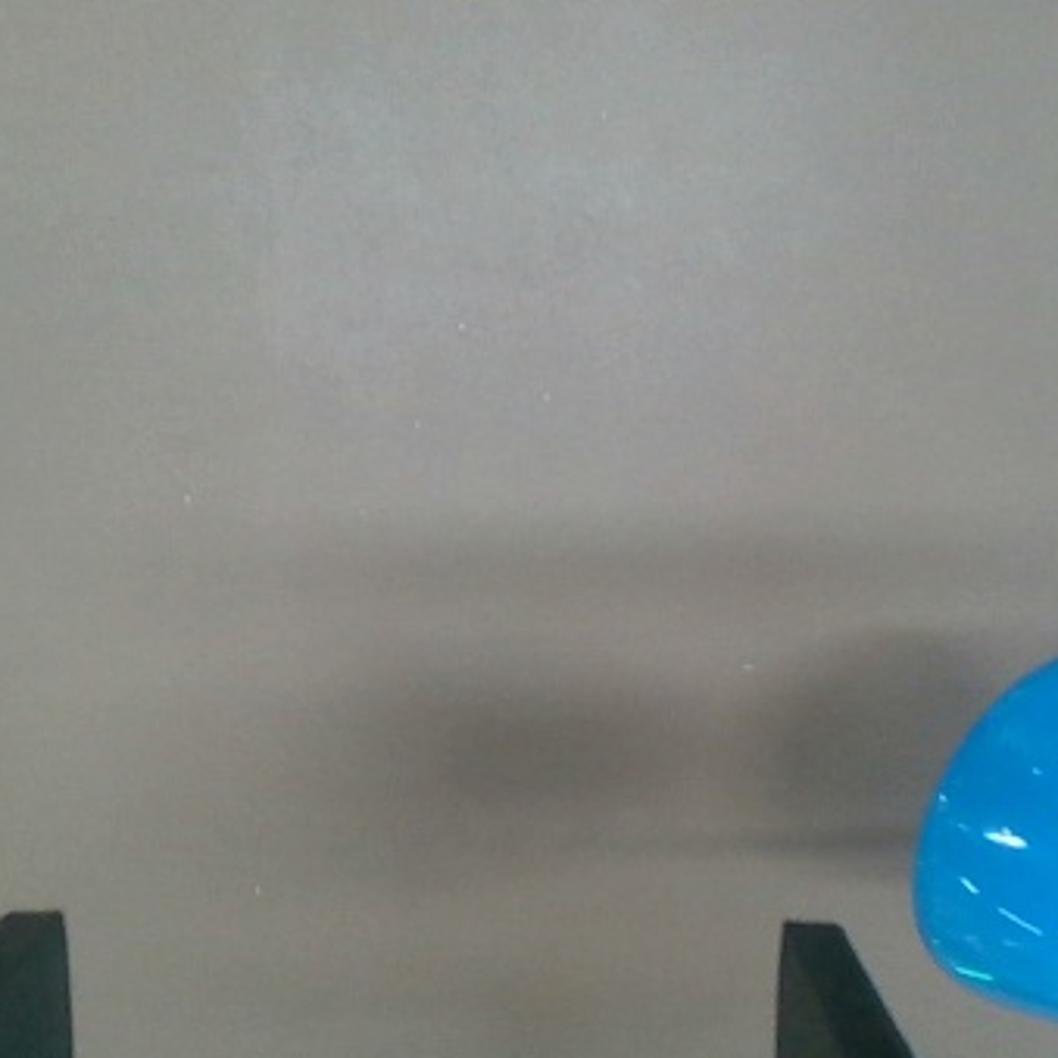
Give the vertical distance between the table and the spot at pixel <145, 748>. 0.0 cm
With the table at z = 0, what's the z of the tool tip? 39.2 cm
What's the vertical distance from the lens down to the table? 54.6 cm
